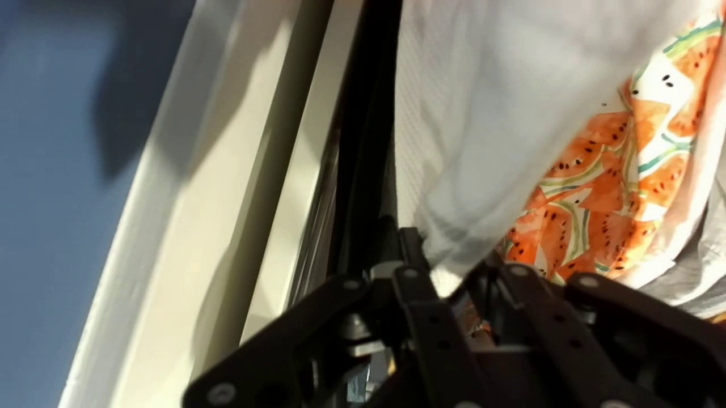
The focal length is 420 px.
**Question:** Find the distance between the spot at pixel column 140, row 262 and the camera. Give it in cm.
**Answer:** Roughly 12.6 cm.

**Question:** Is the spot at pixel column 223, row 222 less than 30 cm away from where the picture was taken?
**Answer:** Yes

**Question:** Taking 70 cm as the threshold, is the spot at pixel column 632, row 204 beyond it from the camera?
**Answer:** No

